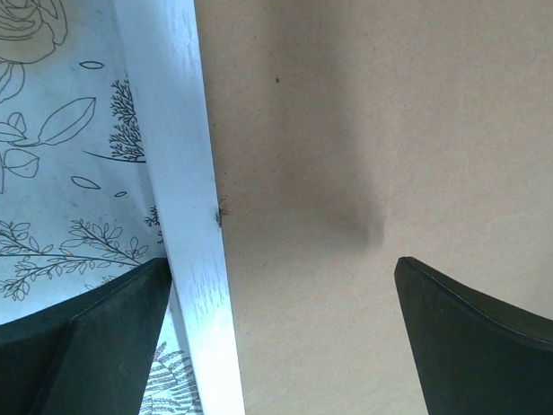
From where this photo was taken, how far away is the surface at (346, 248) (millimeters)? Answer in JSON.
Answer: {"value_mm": 168}
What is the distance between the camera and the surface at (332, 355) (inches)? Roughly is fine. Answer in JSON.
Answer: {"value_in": 8}
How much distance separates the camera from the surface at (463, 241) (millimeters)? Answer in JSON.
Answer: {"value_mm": 192}
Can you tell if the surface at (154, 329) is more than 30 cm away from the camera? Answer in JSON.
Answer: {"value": false}
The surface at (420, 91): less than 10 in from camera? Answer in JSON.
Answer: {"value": true}
